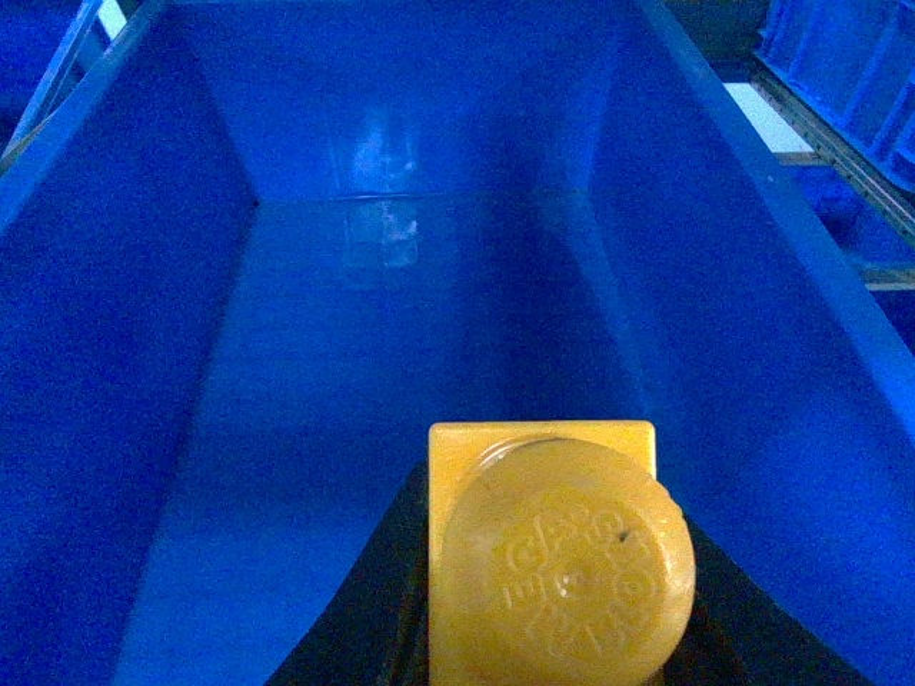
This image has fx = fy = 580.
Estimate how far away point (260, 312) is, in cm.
43.2
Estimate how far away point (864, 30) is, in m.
0.61
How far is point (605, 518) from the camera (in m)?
0.06
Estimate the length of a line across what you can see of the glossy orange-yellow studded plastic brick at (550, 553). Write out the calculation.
Real size ≈ 3.2 cm
Endpoints: (428, 553), (694, 553)
Size in the image = 694 − 428 = 266 px
